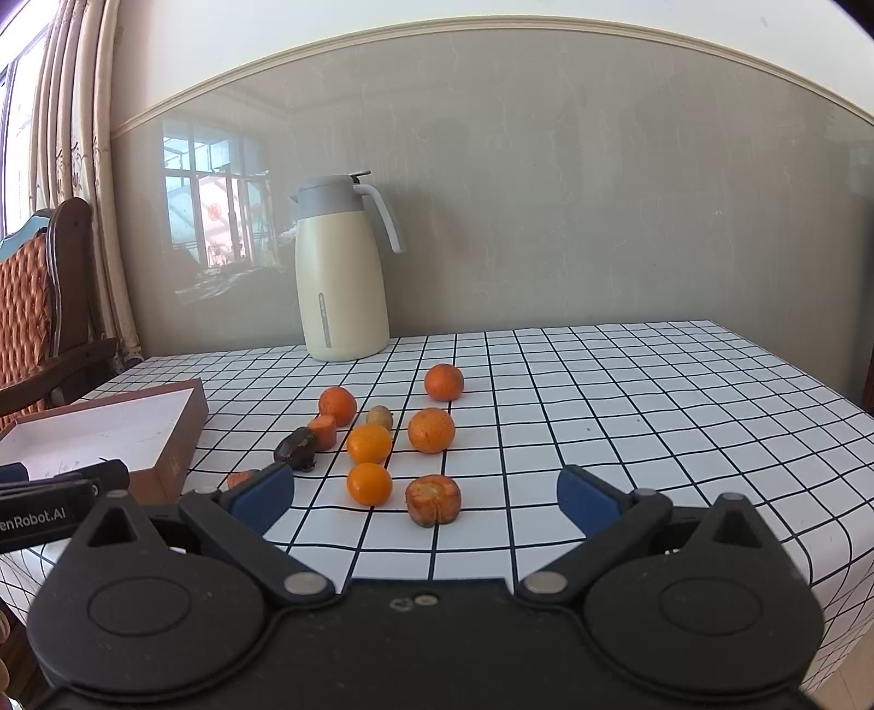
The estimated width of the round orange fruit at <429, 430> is 4 cm.
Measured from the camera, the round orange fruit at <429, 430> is 32 cm away.
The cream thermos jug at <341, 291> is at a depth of 55 cm.
